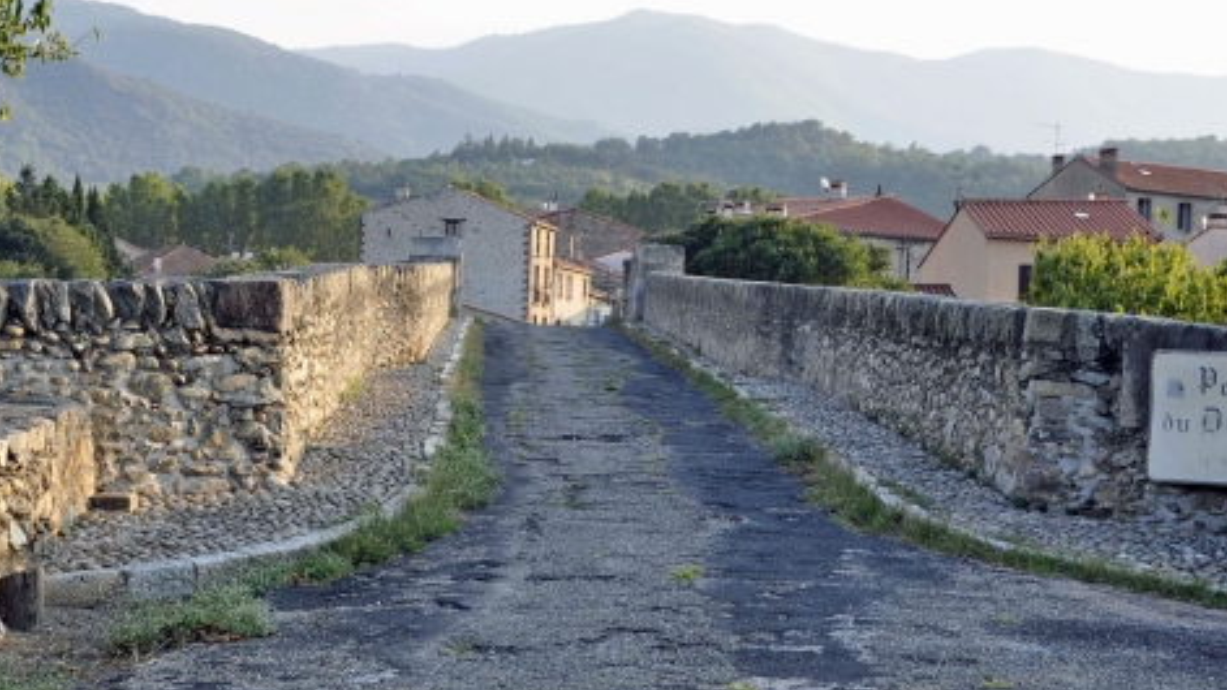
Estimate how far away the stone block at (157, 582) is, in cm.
871.1
